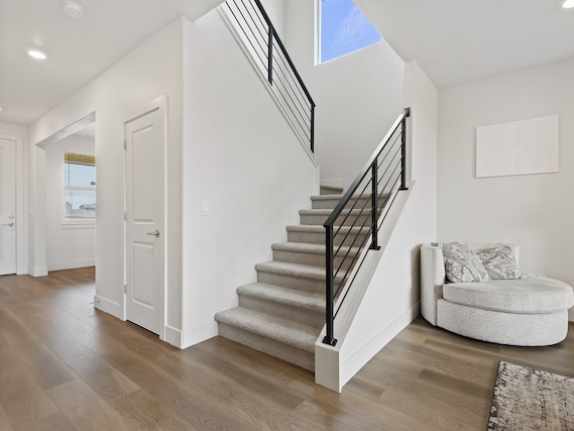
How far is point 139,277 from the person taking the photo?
3.07 m

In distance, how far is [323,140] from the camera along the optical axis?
5.03 meters

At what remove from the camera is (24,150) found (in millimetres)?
5912

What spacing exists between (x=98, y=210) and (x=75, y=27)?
186 cm

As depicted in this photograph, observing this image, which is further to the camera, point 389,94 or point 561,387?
point 389,94

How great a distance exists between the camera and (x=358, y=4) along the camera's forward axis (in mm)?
2497

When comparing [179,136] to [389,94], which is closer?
[179,136]

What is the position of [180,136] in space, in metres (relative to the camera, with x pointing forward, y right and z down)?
(2.58, -0.87, -0.64)

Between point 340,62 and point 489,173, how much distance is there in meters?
2.80

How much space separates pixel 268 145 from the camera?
11.1 ft

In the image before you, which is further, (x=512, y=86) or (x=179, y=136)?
(x=512, y=86)

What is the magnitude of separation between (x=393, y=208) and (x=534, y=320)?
145cm

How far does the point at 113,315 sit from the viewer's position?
3409mm

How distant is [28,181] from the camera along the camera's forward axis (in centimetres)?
587

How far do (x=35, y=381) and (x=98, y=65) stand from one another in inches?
119

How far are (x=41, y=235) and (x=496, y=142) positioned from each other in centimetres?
731

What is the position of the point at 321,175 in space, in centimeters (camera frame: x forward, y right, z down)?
(507, 57, -66)

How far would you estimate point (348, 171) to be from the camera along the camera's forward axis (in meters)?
4.73

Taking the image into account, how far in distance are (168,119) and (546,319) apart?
3.58 meters

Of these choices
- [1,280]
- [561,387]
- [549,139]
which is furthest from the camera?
[1,280]

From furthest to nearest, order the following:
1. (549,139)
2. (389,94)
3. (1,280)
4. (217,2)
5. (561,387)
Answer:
(1,280), (389,94), (549,139), (217,2), (561,387)

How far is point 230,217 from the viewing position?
2.95 m

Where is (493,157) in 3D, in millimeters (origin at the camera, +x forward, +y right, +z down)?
(3505, 2402, -666)
